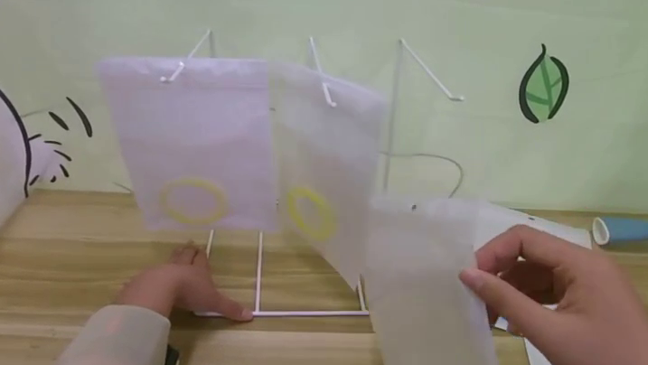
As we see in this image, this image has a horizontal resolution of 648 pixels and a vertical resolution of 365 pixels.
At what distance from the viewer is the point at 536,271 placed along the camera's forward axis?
0.297 metres

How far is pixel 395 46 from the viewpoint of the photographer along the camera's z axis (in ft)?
1.840

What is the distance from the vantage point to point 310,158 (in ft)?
1.667

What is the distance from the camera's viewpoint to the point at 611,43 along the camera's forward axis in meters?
0.558

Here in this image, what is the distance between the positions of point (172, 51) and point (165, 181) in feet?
0.586

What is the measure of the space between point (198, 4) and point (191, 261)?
1.090ft

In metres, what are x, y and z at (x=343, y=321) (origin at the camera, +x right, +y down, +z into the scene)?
(0.022, 0.170, 0.553)

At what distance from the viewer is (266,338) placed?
1.724 feet

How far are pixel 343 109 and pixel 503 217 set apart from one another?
1.355 ft

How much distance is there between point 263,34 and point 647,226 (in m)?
0.597

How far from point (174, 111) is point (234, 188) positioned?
116 millimetres

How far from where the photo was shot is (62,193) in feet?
2.261

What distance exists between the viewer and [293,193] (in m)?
0.564

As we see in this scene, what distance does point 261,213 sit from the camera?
0.538 meters

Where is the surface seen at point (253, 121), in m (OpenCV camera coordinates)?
(-0.071, -0.068, 0.459)

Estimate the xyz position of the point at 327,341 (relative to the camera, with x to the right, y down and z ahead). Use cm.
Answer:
(0.3, 18.4, 52.3)

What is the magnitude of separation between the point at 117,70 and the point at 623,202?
2.354 feet

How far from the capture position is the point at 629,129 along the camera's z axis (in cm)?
63.6
